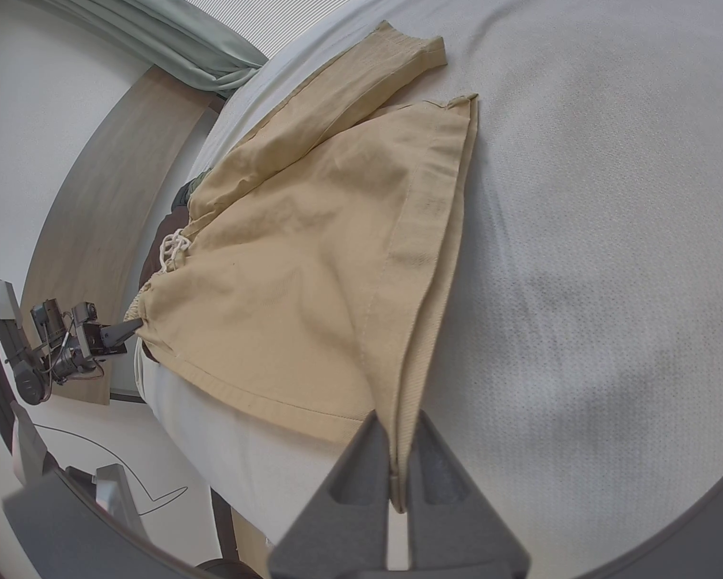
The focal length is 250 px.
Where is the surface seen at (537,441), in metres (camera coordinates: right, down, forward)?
(0.073, 0.067, 0.080)

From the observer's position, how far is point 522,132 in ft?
0.371

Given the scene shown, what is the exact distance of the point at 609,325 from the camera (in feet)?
0.234

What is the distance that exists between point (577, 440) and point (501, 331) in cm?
6.0

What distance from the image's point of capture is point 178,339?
0.254 meters

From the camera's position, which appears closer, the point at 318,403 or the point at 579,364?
the point at 579,364

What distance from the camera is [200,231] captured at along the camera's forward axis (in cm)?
32.3

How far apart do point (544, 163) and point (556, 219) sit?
36 mm

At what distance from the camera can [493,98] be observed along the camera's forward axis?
5.12 inches

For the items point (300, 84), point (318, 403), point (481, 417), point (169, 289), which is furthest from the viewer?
point (300, 84)

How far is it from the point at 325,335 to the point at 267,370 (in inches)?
2.41

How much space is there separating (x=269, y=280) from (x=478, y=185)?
0.169 m

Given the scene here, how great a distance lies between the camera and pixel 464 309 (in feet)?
0.380

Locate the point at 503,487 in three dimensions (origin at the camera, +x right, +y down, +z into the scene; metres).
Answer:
(0.061, 0.091, 0.083)

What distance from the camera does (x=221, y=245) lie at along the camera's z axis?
0.890 ft

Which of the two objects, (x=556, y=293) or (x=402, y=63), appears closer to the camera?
(x=556, y=293)

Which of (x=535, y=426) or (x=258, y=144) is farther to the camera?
(x=258, y=144)

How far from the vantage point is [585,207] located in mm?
85

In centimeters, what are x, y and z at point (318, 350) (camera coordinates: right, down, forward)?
(-2.8, 3.9, 15.6)

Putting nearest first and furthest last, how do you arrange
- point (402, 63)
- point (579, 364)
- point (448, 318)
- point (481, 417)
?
point (579, 364), point (481, 417), point (448, 318), point (402, 63)

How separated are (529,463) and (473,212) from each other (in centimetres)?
12.9

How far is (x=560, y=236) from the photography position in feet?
0.302

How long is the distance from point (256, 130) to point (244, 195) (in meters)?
0.163
